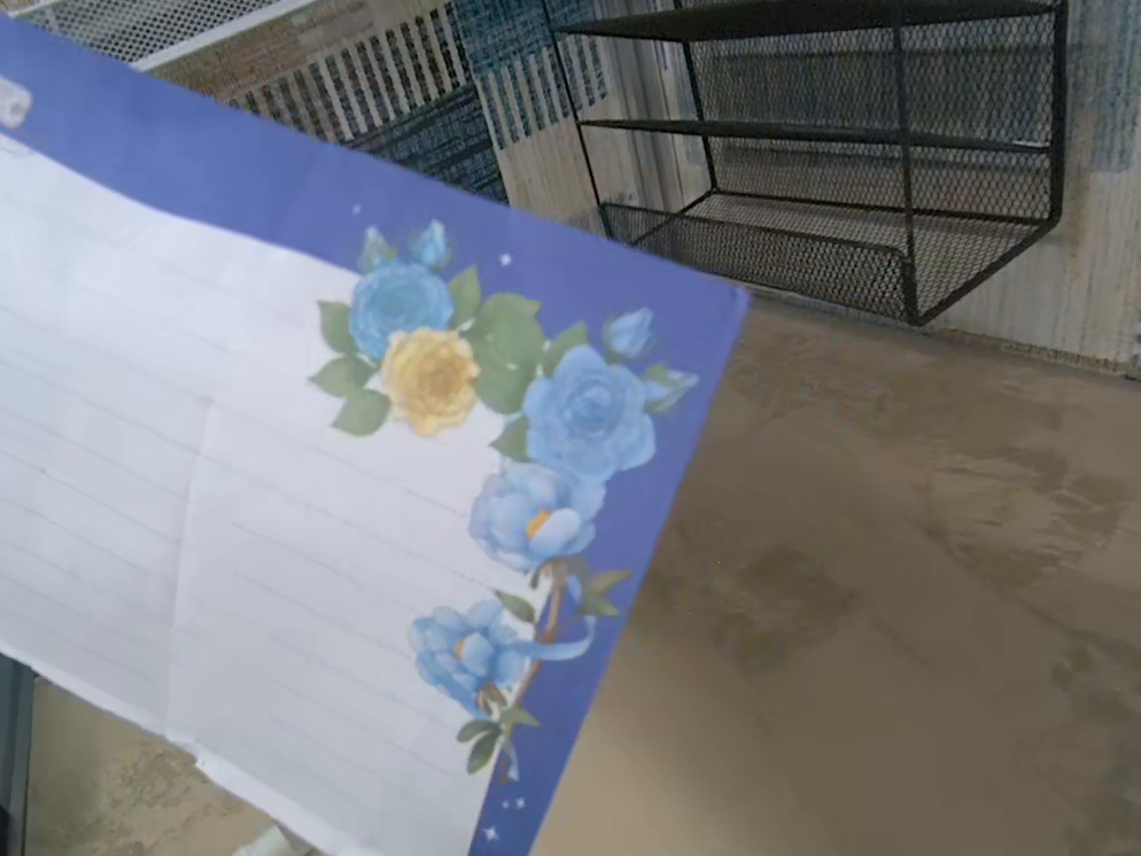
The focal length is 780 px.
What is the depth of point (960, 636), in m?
0.38
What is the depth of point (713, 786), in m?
0.36
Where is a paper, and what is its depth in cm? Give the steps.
Pixel: (278, 420)
Endpoints: (116, 712), (329, 146)
Apparent size = sqrt((329 - 116)^2 + (712 - 146)^2) = 605 px
True size ≈ 11.8 cm
Depth = focal length * true size / apparent size = 780 * 11.8 / 605 = 15.2 cm
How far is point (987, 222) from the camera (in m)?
0.51
